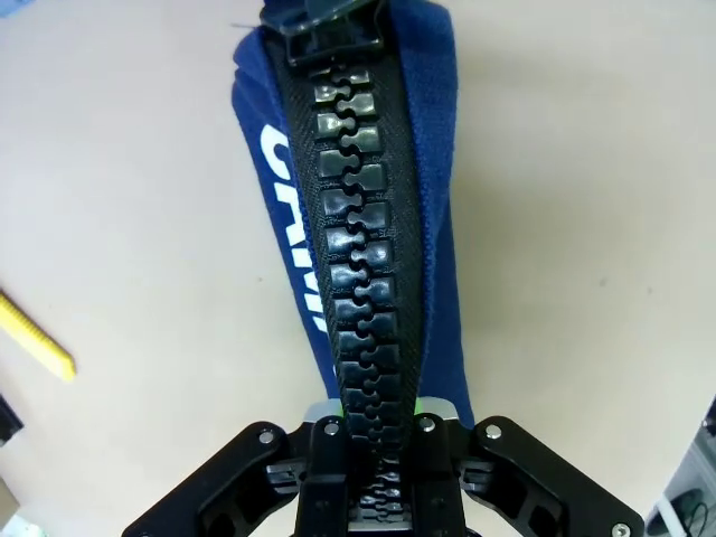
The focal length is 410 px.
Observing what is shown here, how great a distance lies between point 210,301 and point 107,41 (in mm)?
156

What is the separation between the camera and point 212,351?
0.721 ft

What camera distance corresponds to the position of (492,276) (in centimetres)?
18.7

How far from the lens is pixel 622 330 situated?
0.190 meters

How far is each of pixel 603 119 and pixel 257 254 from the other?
7.04 inches

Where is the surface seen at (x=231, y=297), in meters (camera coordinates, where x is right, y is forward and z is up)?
(-0.066, 0.206, -0.010)

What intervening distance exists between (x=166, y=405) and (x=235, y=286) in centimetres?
10.8

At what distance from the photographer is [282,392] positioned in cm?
22.4

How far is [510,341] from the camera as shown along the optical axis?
0.650ft

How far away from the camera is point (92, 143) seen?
7.24 inches

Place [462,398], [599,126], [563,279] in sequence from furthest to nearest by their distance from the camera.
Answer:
[462,398] → [563,279] → [599,126]

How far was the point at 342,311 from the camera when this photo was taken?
0.293 feet

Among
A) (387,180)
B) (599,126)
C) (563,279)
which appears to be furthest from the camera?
(563,279)

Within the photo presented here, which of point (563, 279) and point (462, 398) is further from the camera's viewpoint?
point (462, 398)

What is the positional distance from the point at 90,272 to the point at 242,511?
190 millimetres

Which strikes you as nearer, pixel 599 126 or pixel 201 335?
pixel 599 126

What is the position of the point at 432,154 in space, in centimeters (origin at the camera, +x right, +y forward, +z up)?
(1.5, 8.0, 2.5)

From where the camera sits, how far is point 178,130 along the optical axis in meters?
0.178

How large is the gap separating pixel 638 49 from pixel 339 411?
0.205 meters

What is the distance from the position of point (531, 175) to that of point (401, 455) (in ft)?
0.439

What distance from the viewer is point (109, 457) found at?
0.274 metres

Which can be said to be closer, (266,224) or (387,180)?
(387,180)

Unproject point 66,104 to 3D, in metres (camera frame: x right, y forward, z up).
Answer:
(-0.168, 0.177, 0.100)
